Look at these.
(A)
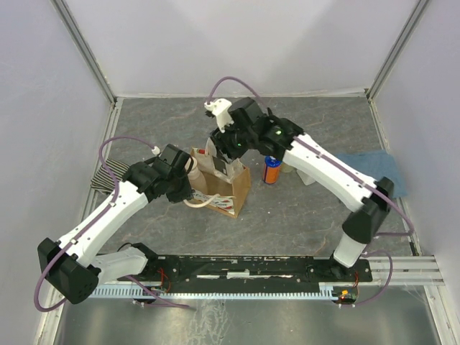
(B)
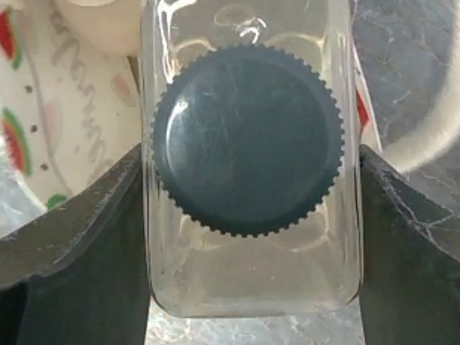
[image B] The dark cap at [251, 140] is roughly 38 mm across.
